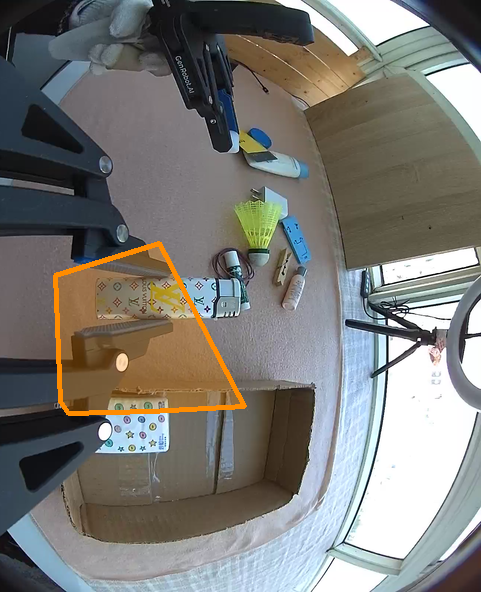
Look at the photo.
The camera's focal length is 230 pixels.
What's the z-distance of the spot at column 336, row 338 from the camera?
37.7 centimetres
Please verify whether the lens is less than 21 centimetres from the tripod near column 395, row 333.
No
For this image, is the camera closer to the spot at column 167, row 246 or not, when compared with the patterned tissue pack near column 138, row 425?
No
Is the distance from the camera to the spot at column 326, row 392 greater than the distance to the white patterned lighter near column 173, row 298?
Yes
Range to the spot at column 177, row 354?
22.9 centimetres
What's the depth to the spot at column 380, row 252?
37.7 centimetres
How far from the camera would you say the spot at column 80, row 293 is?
18.7 centimetres
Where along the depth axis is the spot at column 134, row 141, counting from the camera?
23.3 centimetres
